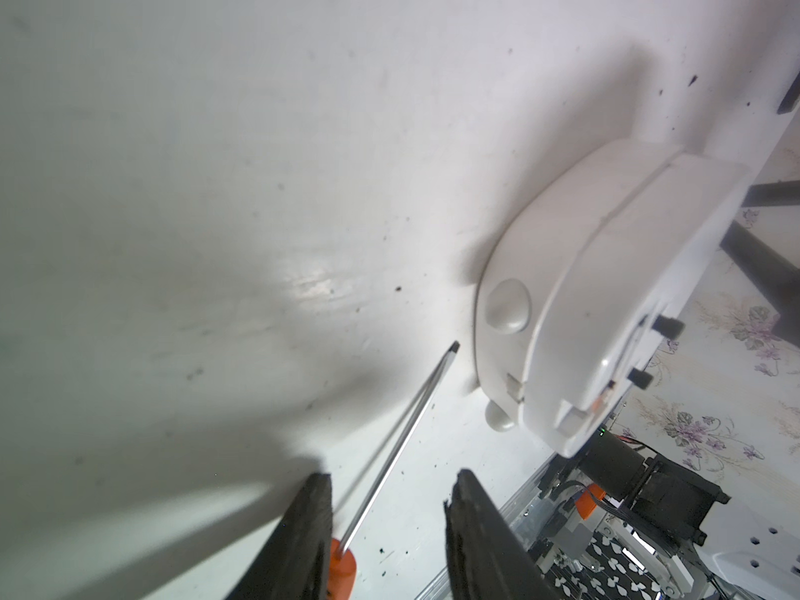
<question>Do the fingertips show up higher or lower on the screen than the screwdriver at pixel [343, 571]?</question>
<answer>In the picture, the fingertips appear higher than the screwdriver at pixel [343, 571].</answer>
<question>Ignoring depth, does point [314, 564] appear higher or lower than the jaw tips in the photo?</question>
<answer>In the photo, point [314, 564] appears lower than the jaw tips.</answer>
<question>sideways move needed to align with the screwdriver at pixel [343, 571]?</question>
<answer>Roughly 15 mm left for the screwdriver at pixel [343, 571].</answer>
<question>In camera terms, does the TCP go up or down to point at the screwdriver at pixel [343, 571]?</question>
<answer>Direction: down.</answer>
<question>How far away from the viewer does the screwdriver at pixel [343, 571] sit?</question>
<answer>I'd say 105 mm.</answer>
